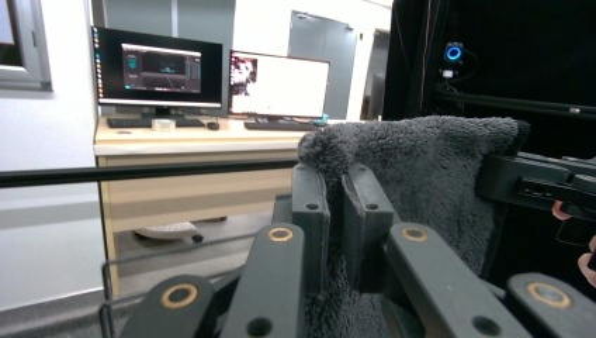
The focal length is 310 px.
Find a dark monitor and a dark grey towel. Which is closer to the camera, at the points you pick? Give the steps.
Dark monitor: pixel (158, 71), depth ≈ 154.9 cm
Dark grey towel: pixel (423, 152), depth ≈ 15.1 cm
Comparison: 15.1 < 154.9
Closer to the camera: dark grey towel
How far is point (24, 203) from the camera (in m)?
1.091
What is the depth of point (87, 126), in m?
1.115
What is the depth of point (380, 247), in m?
0.077
